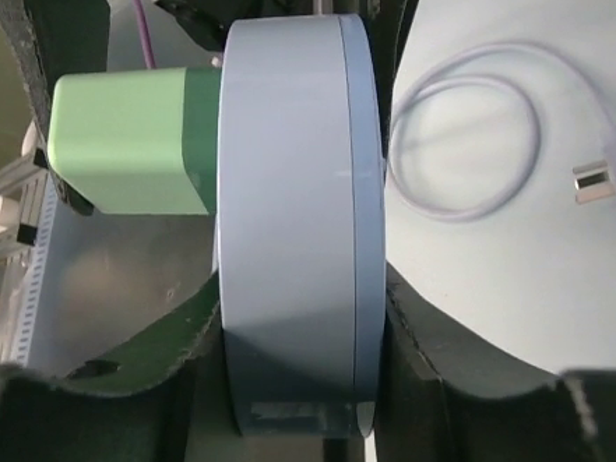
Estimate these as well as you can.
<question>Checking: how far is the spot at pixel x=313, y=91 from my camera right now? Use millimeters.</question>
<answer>Looks like 96 mm.</answer>
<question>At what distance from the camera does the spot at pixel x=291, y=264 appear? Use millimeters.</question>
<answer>It's roughly 97 mm from the lens.</answer>
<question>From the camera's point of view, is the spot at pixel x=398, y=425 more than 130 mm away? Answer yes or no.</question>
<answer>No</answer>
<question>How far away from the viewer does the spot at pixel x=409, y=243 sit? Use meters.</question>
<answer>About 0.405 m from the camera.</answer>
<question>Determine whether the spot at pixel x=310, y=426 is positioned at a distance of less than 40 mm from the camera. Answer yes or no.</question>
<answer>No</answer>
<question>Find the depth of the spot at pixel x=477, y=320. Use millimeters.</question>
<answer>Roughly 353 mm.</answer>
